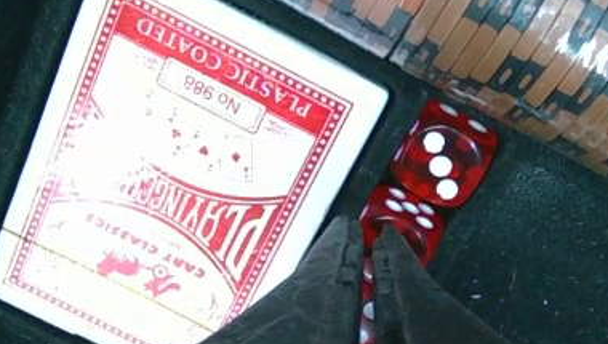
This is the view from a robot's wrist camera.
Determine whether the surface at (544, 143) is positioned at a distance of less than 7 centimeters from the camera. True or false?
False.
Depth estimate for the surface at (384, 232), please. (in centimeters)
13.6
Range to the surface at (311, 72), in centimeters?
14.2
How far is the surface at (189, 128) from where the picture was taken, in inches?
6.0
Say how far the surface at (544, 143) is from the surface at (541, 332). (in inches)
2.6
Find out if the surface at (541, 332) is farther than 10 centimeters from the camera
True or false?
True.
